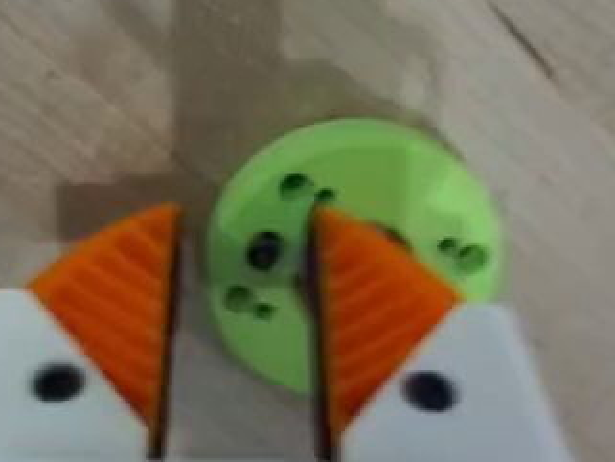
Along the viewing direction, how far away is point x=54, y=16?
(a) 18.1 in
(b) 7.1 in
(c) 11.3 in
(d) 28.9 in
b
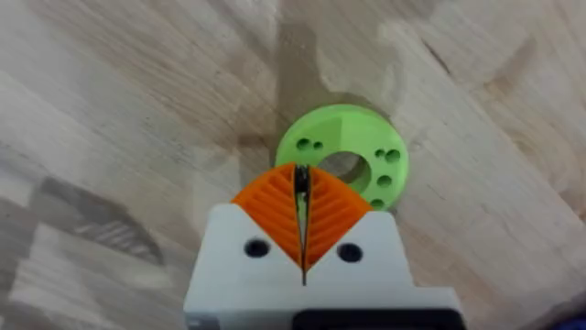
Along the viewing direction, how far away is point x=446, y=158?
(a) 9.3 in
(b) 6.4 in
a
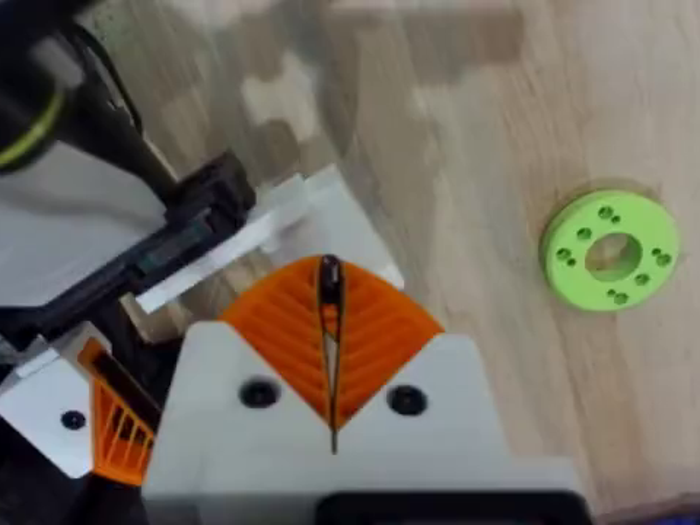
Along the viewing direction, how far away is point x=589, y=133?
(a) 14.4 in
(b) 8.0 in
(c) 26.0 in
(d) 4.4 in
a
